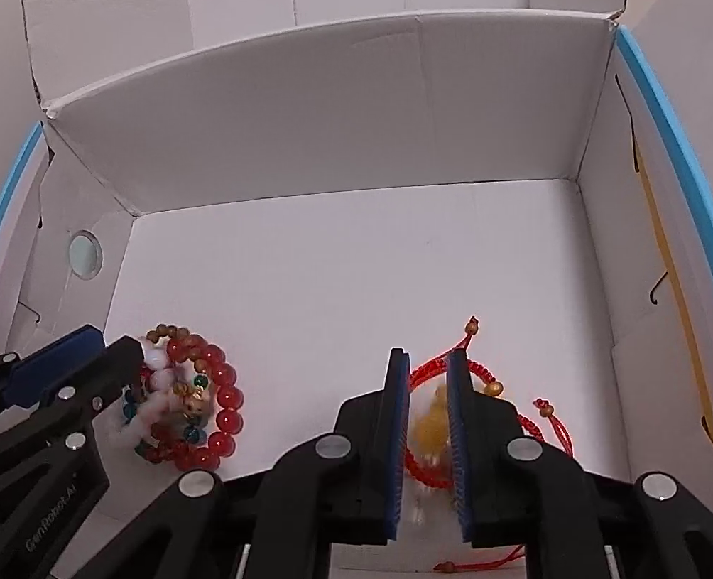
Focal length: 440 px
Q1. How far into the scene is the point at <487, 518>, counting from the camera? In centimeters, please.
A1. 6 cm

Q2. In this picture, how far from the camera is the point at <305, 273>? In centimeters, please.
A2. 26 cm

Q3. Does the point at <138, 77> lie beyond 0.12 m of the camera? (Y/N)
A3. Y

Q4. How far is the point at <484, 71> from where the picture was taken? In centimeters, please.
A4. 18 cm

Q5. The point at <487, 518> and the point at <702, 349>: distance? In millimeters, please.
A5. 97 mm

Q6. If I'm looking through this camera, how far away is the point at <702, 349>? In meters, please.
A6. 0.10 m

